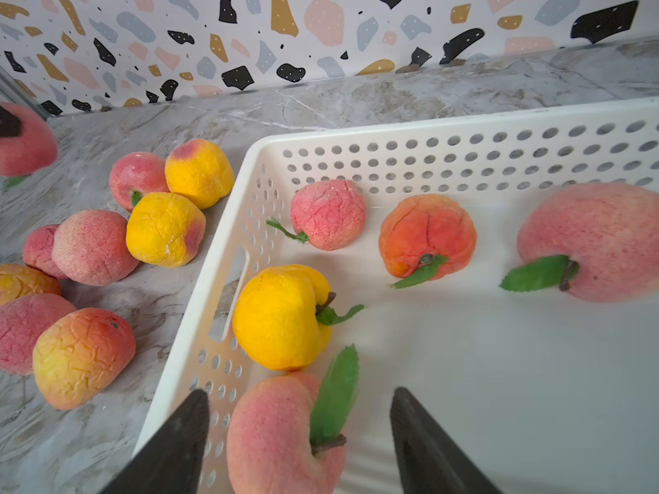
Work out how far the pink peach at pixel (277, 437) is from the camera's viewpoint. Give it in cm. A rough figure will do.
14
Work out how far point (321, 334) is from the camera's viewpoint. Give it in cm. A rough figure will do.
19
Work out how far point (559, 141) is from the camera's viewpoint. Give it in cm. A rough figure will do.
21
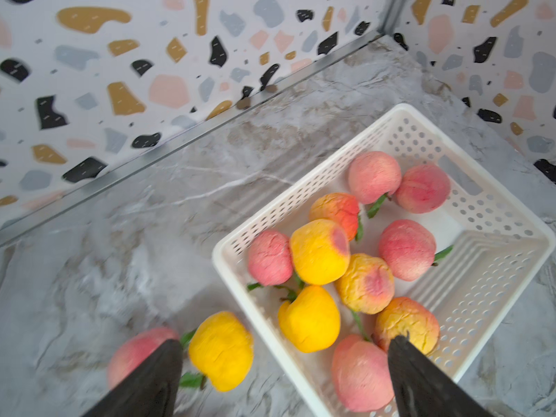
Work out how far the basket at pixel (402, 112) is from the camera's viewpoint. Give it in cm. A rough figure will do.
34
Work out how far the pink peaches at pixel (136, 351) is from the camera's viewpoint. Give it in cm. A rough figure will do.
23
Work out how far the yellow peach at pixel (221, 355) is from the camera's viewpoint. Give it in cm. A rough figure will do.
24
